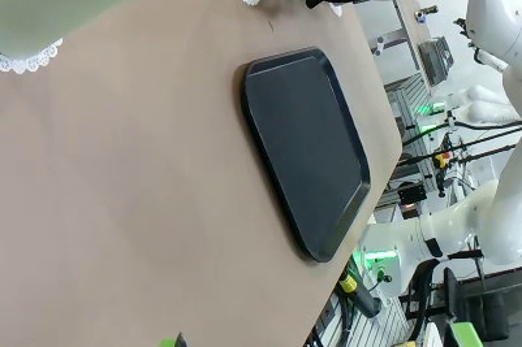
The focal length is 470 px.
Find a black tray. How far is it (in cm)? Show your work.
Pixel: (294, 107)
Edges: (275, 56), (343, 236)
Apparent size = √((343 - 275)² + (236 - 56)²) = 192 px
Actual size ≈ 28.6 cm
Distance = focal length × actual size / apparent size = 470 × 28.6 / 192 = 70.0 cm
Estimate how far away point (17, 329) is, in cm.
21.2
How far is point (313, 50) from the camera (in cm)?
83.6
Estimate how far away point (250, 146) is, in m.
0.537
